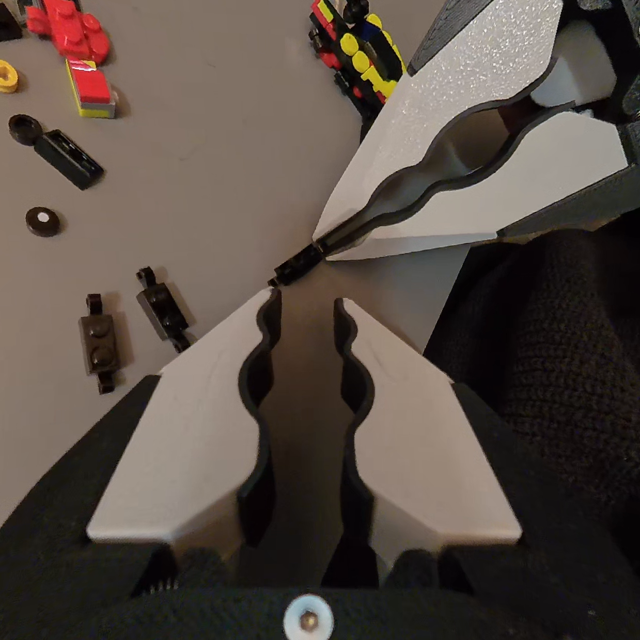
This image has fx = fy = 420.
Identify the one closer to the camera: the grey tabletop at column 195, row 192 or pixel column 166, row 483.
=> pixel column 166, row 483
Is pixel column 249, row 64 in front of pixel column 14, row 265, as seen from the camera? (yes/no)
=> no
the camera and pixel column 430, row 532 more than 0.037 meters apart? (yes/no)
=> yes
Need depth of pixel column 638, row 394 from the camera.
=> 0.14 meters or so.
From the camera, how far is pixel column 336, row 621?
=> Pixel column 336, row 621 sits about 0.05 meters away.
